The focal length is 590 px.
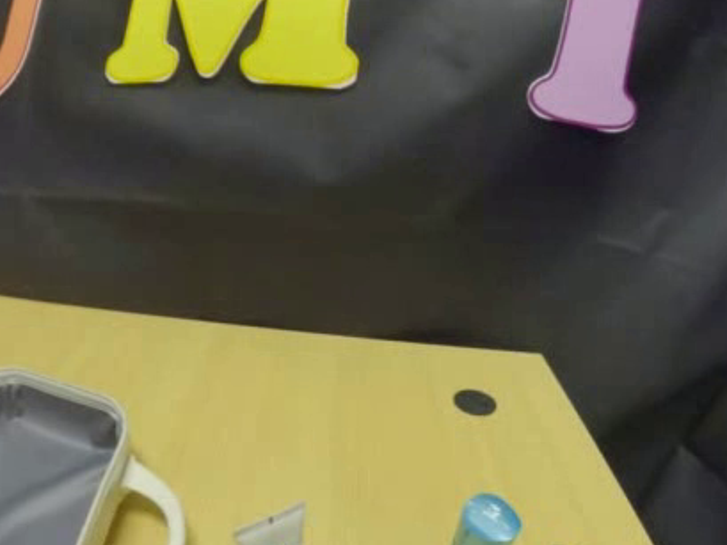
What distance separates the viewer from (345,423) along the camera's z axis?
0.630 meters

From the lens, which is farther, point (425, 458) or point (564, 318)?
point (564, 318)

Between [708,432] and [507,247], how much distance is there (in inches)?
23.64

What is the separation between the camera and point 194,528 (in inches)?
17.49

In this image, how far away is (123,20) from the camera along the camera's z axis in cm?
65.2

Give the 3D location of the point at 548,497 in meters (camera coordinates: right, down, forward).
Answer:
(0.192, 0.262, 0.542)

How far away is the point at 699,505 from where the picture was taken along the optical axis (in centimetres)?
91.2

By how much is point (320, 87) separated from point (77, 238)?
1.338ft

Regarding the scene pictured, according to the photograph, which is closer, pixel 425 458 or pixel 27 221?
pixel 425 458

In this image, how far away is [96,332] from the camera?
0.751 metres

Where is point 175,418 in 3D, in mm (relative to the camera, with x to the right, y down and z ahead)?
(-208, 172, 595)

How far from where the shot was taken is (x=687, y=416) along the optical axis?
933mm

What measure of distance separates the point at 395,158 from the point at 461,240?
0.155m

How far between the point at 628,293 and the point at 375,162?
0.438 meters

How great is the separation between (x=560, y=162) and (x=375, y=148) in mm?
245

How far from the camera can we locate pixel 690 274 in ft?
2.660

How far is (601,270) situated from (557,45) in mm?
373

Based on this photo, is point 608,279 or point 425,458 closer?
point 425,458

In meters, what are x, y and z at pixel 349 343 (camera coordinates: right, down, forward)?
(-0.020, 0.112, 0.818)

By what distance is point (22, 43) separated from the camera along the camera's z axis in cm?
65.2

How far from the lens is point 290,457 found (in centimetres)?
56.1
